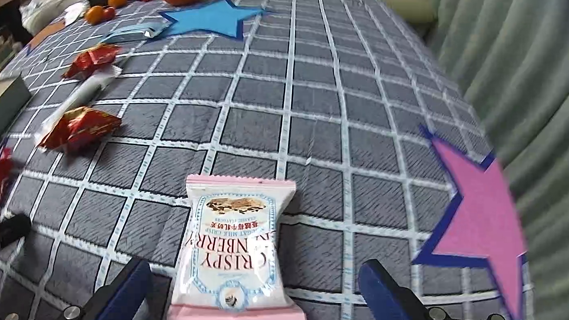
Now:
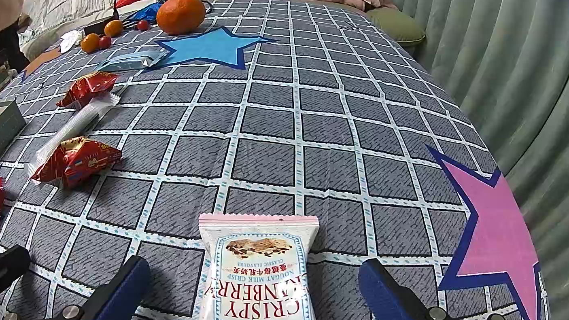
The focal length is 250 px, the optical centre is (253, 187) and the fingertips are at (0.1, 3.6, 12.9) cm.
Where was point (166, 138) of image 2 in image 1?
[163, 107]
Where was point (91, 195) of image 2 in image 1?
[93, 160]
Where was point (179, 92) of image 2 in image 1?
[177, 63]
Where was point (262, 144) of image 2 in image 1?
[251, 113]
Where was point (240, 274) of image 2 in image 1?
[217, 228]
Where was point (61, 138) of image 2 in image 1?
[66, 108]
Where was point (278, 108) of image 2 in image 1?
[270, 79]
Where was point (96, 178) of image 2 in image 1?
[98, 144]
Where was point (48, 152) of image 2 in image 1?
[54, 122]
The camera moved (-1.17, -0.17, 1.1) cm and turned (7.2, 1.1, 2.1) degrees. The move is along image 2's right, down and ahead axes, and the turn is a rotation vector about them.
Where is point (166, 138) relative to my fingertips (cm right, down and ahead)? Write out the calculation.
In image 1: (163, 107)
Lens distortion: small
With the camera's turn undone = (163, 107) rotated by (-7.2, -1.1, -2.1) degrees = (158, 143)
Parallax in x = 158 - 166 = -8 px, too small to triangulate
Depth ≈ 16.3 cm
Right of the camera ≈ -6.0 cm
Down from the camera ≈ -3.4 cm
Offset = (right, down, depth) - fingertips = (-6.0, -3.4, 16.3) - (0.1, 3.6, 12.9) = (-6.1, -7.0, 3.4) cm
If I closed now, would that point be between the fingertips? no
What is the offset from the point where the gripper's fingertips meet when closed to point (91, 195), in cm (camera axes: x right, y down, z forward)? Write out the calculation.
In image 1: (93, 160)
Lens distortion: too large to triangulate
Depth ≈ 13.5 cm
Right of the camera ≈ -10.3 cm
Down from the camera ≈ 0.5 cm
Offset = (right, down, depth) - fingertips = (-10.3, 0.5, 13.5) - (0.1, 3.6, 12.9) = (-10.4, -3.1, 0.6) cm
If I closed now, would that point be between the fingertips? no
